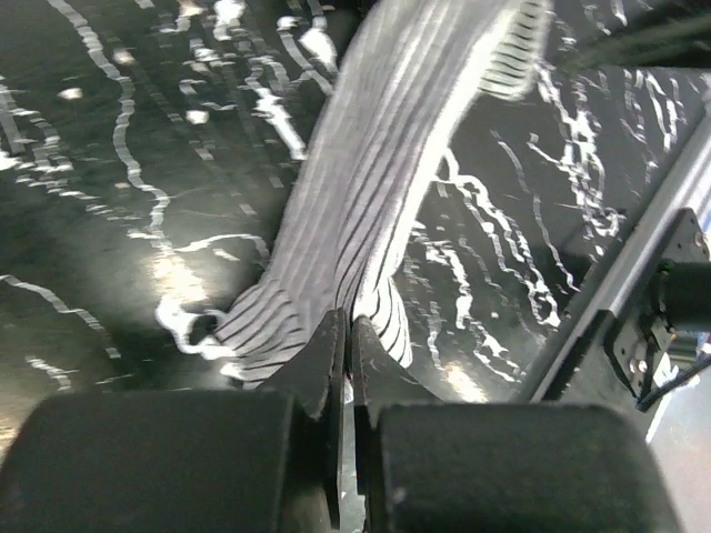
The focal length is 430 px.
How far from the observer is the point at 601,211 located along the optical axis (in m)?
0.367

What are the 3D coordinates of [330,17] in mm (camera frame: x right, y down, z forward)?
(-15, -139, 235)

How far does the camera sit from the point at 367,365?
10.0 cm

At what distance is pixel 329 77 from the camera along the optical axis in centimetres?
23.4

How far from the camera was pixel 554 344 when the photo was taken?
1.148 feet

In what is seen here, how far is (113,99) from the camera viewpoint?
180 mm

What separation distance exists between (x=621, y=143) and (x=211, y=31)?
0.358 m

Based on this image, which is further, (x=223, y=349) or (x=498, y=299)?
(x=498, y=299)

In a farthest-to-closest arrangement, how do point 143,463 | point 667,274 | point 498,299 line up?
point 667,274, point 498,299, point 143,463

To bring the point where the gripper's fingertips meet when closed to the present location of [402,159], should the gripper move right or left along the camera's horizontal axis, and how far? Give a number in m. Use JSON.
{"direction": "right", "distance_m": 0.021}

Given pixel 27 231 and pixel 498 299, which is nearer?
pixel 27 231

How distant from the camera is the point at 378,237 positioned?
17.0cm

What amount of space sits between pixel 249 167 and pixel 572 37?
30.4cm

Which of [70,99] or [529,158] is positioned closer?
[70,99]

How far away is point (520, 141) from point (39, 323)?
30.6 centimetres

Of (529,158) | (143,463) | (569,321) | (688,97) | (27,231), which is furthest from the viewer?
(688,97)

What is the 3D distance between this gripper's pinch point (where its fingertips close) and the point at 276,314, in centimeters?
6.5

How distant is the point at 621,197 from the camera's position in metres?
0.384

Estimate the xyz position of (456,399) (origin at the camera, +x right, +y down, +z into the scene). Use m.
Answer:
(0.018, 0.023, 0.079)

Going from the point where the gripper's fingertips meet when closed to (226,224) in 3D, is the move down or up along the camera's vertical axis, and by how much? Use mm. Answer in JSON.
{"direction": "up", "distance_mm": 41}

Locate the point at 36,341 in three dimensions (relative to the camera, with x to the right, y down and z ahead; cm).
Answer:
(-12.3, 2.7, 16.5)

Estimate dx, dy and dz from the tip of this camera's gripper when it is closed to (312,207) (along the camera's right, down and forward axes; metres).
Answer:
(-0.019, -0.050, 0.059)

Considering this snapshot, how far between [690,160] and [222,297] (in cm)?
50.8

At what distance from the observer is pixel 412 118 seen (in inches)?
7.18

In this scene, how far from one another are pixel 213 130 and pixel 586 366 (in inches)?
12.73

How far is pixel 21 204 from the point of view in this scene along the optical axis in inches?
6.43

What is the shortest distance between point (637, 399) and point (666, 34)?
315mm
